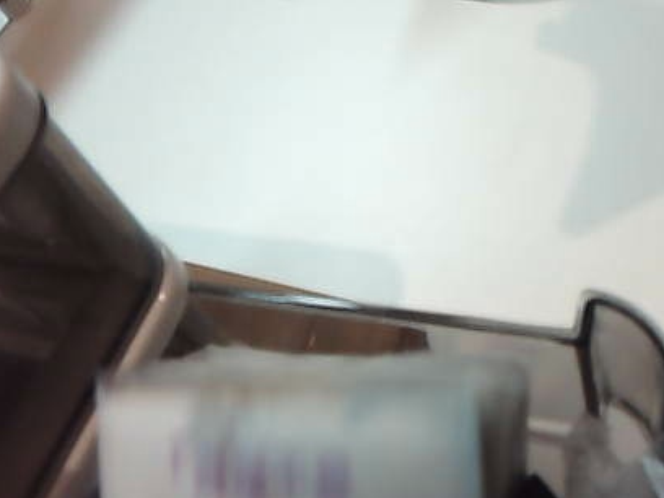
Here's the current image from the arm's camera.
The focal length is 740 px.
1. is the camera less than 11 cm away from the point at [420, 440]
yes
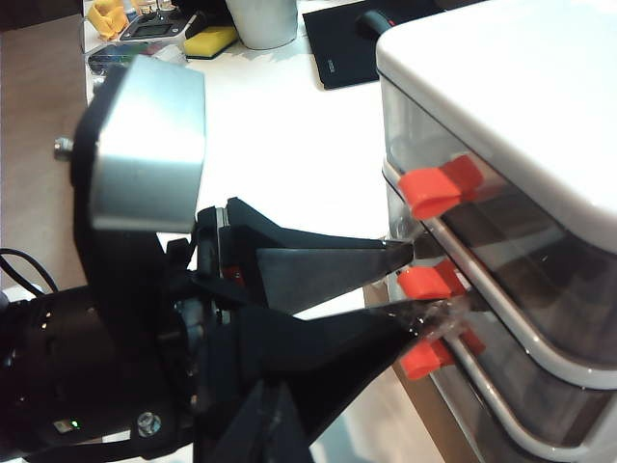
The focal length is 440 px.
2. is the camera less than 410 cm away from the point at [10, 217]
yes
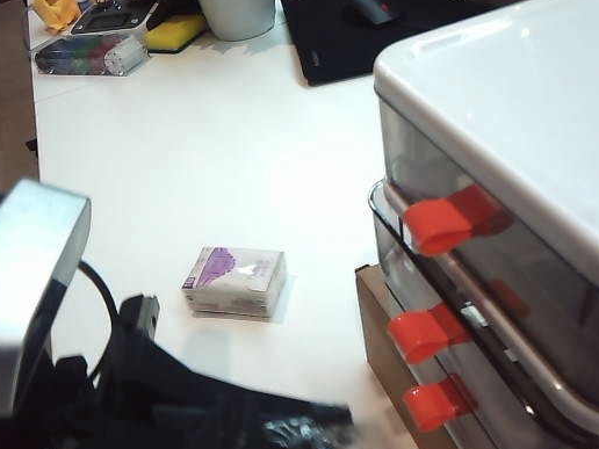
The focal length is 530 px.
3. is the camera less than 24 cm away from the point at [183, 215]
no
